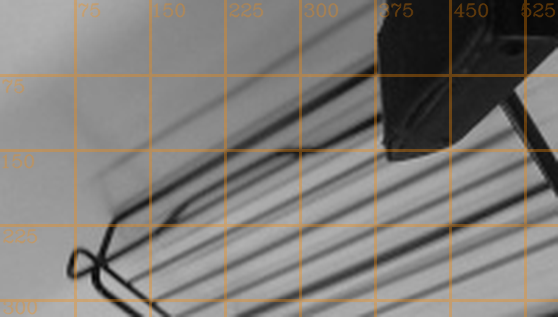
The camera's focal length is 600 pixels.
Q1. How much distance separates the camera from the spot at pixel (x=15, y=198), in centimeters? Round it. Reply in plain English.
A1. The depth is 31 centimetres.

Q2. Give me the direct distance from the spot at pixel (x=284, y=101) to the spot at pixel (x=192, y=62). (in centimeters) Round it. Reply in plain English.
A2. About 4 centimetres.

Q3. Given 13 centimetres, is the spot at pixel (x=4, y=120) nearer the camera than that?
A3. No

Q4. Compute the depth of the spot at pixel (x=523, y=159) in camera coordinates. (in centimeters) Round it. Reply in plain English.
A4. About 29 centimetres.

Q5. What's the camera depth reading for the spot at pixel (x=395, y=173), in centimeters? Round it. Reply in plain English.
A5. Roughly 29 centimetres.

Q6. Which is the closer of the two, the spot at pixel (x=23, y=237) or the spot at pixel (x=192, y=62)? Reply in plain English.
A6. The spot at pixel (x=192, y=62) is in front.

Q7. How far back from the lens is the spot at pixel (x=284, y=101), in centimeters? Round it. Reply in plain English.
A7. It's about 27 centimetres away.

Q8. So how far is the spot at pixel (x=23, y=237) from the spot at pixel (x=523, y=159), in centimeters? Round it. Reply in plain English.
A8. ~26 centimetres

